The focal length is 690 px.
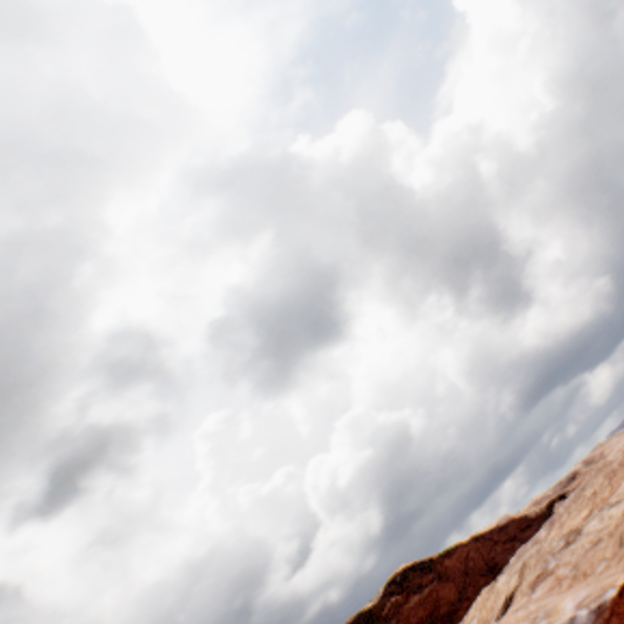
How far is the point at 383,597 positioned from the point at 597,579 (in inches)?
1790

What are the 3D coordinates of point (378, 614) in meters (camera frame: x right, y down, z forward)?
(7.08, 28.24, 66.75)

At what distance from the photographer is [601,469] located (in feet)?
170

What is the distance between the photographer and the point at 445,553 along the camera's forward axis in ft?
219

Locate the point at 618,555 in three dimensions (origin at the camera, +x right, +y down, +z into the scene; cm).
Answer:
(1270, 1001, 2712)

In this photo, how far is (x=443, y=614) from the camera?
211ft

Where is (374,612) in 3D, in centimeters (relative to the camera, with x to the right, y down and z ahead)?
(669, 2809, 6694)

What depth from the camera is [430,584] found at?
6621 centimetres

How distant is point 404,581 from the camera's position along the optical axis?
221 ft

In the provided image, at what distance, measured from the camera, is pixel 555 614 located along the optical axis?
2248 cm

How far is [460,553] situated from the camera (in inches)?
2607

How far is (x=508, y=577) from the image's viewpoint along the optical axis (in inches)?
1338

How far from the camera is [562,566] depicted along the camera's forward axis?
29.9 meters
